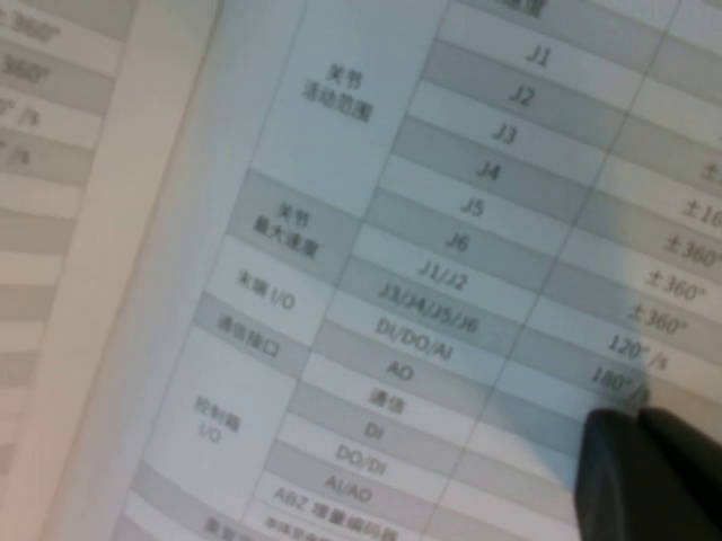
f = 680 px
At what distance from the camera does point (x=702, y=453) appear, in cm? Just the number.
10.0
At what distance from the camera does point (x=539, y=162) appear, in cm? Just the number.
11.4
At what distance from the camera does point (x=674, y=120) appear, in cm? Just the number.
10.9
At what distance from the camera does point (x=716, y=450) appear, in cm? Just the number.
10.2
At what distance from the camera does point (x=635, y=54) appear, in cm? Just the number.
10.8
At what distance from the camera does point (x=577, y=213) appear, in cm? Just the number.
11.4
